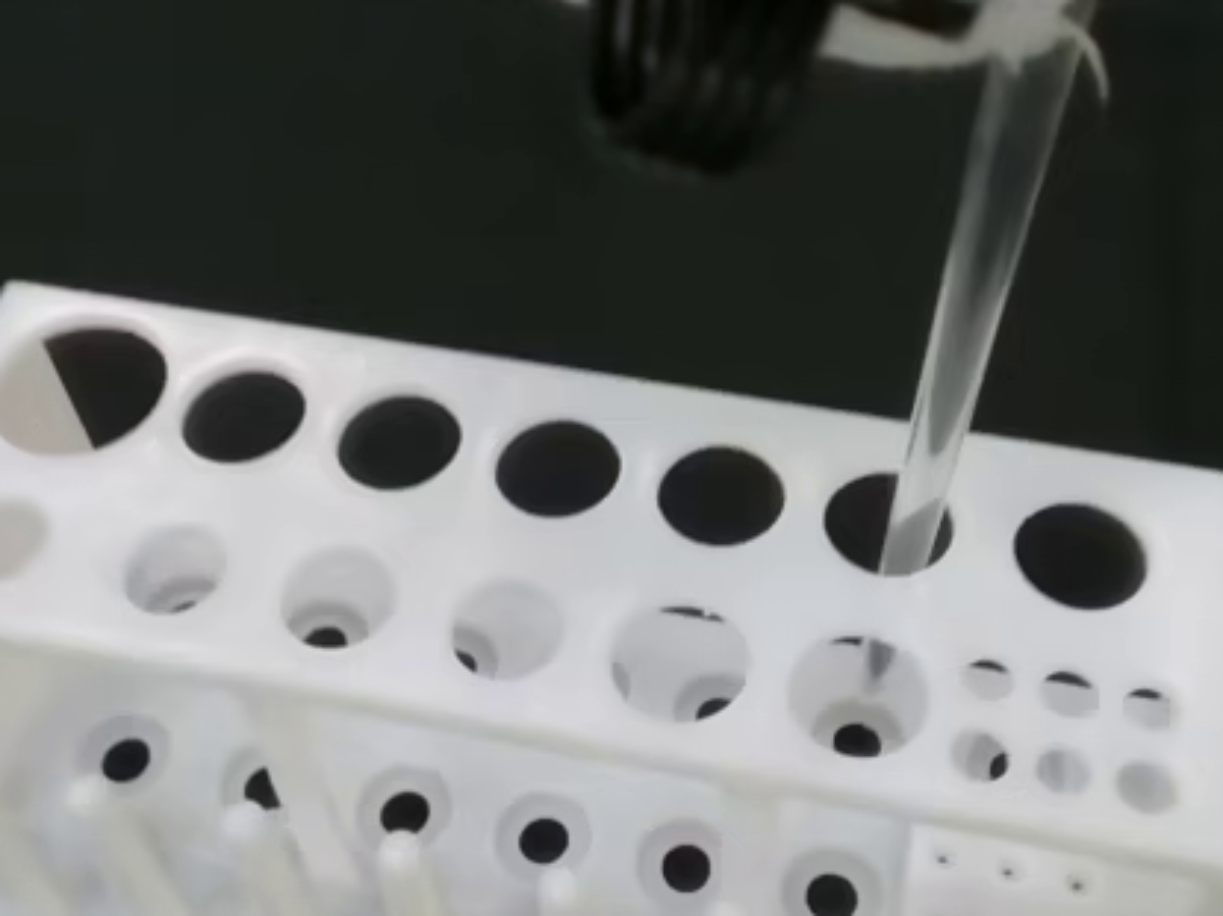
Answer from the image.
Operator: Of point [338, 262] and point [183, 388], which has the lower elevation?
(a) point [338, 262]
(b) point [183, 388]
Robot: a
